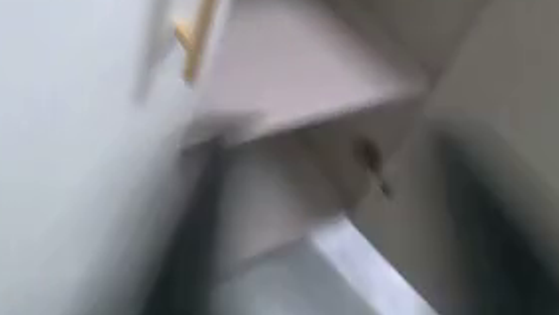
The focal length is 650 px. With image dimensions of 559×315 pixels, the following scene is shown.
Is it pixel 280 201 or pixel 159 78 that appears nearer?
pixel 159 78

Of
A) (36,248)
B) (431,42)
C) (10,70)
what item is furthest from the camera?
(431,42)

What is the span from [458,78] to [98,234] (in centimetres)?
42.4

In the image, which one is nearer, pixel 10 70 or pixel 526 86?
pixel 10 70

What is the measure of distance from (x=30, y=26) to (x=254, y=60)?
14.41 inches

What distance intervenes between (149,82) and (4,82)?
0.101m

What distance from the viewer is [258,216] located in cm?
89.7

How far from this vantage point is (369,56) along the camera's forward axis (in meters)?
0.751

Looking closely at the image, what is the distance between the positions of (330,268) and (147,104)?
0.633 metres

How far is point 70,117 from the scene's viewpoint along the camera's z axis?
409mm

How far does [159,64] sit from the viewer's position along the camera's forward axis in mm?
419

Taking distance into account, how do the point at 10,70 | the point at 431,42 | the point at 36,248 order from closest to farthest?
the point at 10,70 < the point at 36,248 < the point at 431,42

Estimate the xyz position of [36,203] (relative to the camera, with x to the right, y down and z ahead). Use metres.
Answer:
(-0.173, 0.032, 0.463)

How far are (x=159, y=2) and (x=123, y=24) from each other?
0.94 inches

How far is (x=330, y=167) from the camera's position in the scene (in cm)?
94.8

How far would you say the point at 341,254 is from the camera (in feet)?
3.419

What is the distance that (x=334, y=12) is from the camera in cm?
78.7

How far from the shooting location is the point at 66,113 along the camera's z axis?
405 millimetres

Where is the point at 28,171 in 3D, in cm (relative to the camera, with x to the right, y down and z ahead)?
(-16.5, 0.9, 42.8)

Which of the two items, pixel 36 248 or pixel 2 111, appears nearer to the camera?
pixel 2 111

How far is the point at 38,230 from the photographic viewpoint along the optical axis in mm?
494

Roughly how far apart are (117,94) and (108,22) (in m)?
0.066

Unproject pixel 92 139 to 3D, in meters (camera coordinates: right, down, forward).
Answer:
(-0.127, -0.012, 0.442)
